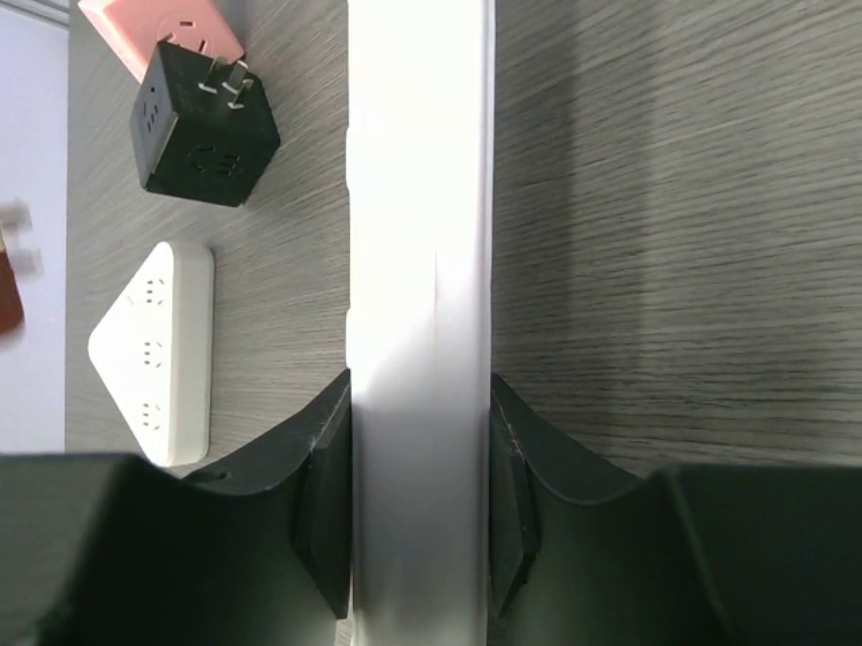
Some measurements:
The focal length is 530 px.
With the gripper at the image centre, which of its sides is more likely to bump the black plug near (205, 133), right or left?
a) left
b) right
a) left
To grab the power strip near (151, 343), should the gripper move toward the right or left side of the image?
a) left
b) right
a) left
